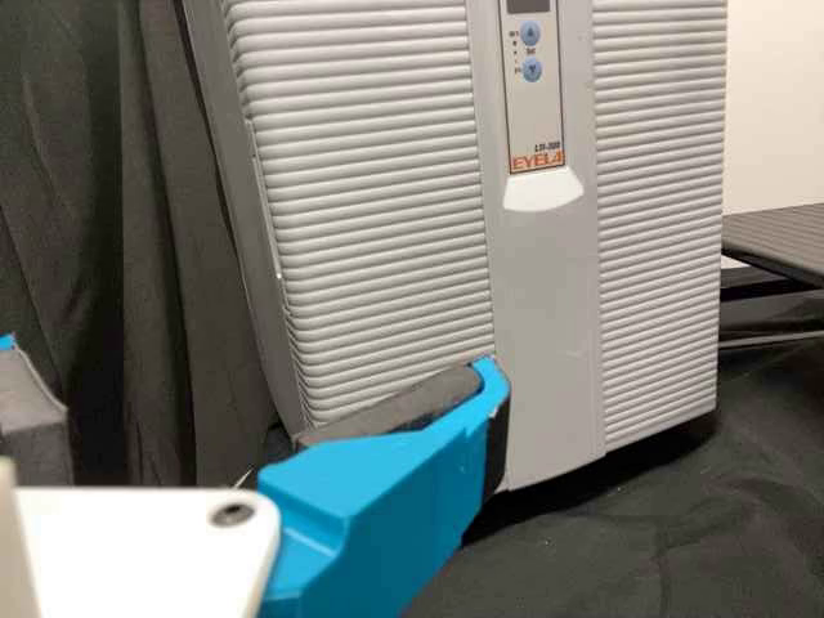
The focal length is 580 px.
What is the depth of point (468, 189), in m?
0.32
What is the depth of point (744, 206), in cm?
61.3
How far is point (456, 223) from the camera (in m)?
0.32
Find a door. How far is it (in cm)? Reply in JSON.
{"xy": [388, 193], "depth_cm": 30.5}
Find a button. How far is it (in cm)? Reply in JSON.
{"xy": [531, 71], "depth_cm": 32.0}
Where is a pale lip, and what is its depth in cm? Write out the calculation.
Position in the image: (541, 193)
Edge pixels: (539, 173), (545, 210)
Size in the image = sqrt((545 - 539)^2 + (210 - 173)^2) = 37 px
Physical size ≈ 2.1 cm
Depth = focal length * physical size / size in the image = 580 * 2.1 / 37 = 32.9 cm
